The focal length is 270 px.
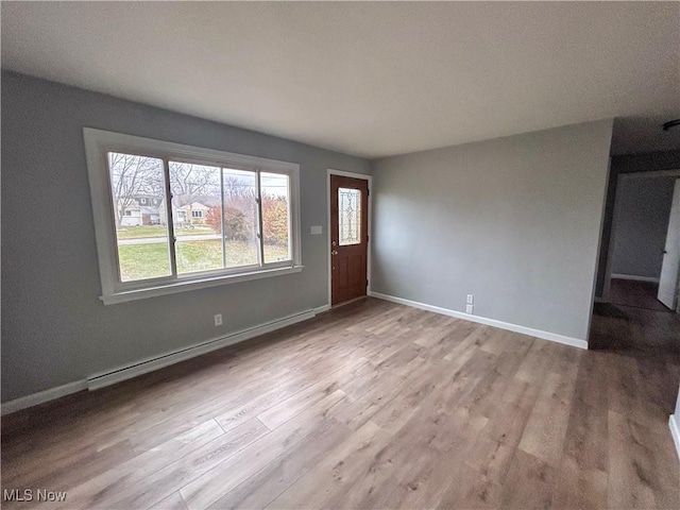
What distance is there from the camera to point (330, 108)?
8.25 ft

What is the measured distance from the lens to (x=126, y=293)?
2412 millimetres

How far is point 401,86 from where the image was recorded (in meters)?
2.07

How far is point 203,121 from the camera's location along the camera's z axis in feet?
9.20

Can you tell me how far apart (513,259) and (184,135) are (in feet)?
13.3

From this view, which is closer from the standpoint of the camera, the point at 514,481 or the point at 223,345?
the point at 514,481

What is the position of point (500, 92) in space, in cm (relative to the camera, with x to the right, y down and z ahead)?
(131, -131, 218)

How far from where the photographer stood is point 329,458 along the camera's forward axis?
1.64 m

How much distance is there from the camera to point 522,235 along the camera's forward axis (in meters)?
3.34

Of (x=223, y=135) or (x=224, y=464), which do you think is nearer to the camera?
(x=224, y=464)

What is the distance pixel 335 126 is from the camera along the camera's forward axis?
9.93 feet

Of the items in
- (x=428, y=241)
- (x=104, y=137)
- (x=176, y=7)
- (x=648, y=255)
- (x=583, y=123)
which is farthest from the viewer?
(x=648, y=255)

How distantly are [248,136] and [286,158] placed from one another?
55 cm

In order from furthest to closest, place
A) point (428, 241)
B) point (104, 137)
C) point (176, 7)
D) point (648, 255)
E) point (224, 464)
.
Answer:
point (648, 255), point (428, 241), point (104, 137), point (224, 464), point (176, 7)

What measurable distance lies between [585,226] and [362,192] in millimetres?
3050

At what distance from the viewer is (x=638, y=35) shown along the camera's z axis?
147 centimetres

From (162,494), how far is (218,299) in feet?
6.07

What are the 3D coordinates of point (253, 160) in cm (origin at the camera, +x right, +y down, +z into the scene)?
(-104, -112, 321)

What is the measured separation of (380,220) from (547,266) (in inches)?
97.8

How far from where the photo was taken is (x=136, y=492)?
1435 mm

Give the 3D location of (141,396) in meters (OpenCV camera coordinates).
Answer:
(-1.64, 1.17, 2.22)

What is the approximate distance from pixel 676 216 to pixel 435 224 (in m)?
3.79

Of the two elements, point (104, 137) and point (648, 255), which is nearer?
point (104, 137)
